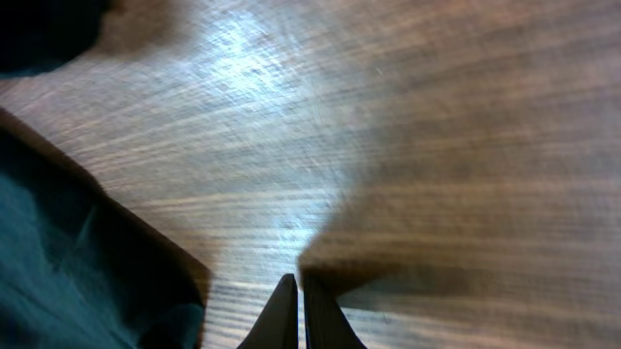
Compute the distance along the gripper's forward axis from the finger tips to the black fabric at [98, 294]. Around 2.5 cm forward.
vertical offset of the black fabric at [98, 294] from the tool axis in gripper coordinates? You'd move 2.9 cm down.
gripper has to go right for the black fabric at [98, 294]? no
